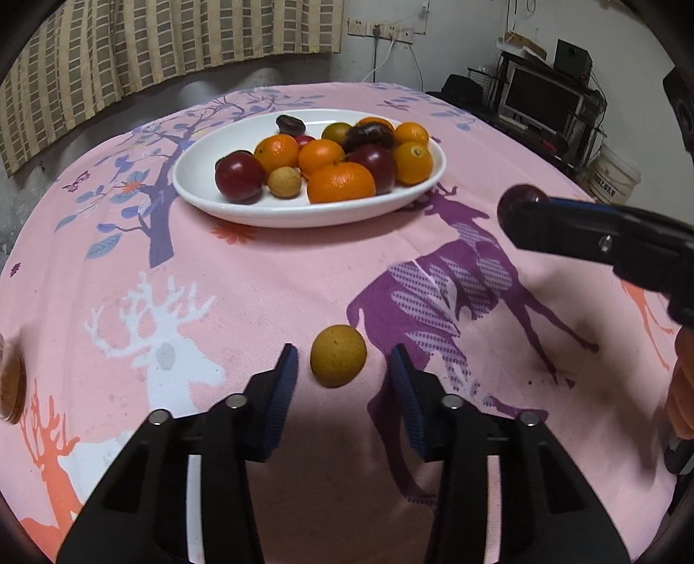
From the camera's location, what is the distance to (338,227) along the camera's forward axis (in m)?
0.185

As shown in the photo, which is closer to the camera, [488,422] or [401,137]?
[488,422]

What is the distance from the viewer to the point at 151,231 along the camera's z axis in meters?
0.178

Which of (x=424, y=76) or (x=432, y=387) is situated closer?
(x=432, y=387)

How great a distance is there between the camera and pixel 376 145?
0.184 metres

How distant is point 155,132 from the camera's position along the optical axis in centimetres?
33.7

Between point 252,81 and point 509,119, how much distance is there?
3.505ft

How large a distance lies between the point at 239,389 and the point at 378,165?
0.170 meters

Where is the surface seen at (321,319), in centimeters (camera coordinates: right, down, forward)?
(-1.2, 1.8, 13.9)

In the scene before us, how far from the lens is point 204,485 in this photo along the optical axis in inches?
1.68

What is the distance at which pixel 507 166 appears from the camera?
287 mm

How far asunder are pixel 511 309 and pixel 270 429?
0.513ft

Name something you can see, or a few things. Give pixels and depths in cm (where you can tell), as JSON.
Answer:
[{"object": "monitor desk", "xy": [542, 100]}, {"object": "dark cherry", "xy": [518, 198], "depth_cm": 8.0}, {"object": "bucket", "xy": [614, 176]}, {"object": "white plate", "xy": [204, 191]}, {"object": "small yellow-brown fruit", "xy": [338, 356], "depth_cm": 10.9}]

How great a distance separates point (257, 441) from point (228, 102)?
57.7cm

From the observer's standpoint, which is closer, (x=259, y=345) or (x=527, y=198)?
(x=527, y=198)

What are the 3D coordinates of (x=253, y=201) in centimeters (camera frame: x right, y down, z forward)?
(-7.1, -6.6, 19.4)

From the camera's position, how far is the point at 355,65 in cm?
85.3

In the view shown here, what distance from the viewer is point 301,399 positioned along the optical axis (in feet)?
0.374
